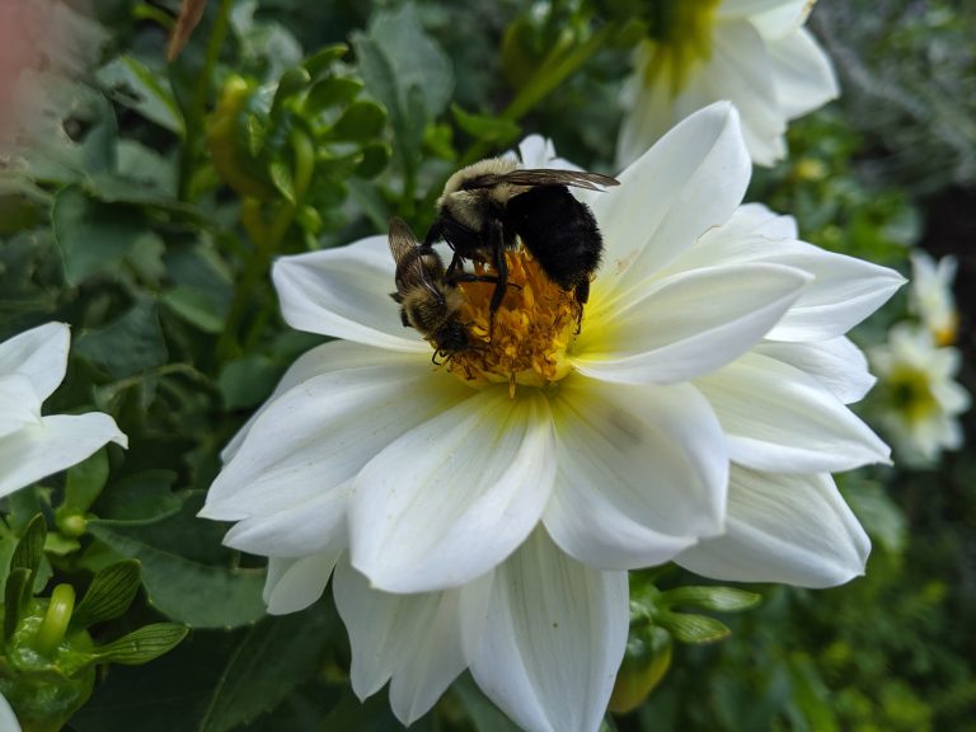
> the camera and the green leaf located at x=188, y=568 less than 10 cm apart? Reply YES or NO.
NO
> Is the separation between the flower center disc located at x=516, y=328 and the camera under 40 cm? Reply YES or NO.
YES
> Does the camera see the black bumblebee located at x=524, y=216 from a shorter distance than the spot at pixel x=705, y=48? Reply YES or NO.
YES
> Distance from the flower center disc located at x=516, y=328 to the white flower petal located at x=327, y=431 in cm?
2.7
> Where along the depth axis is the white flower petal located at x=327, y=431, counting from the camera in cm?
16.9
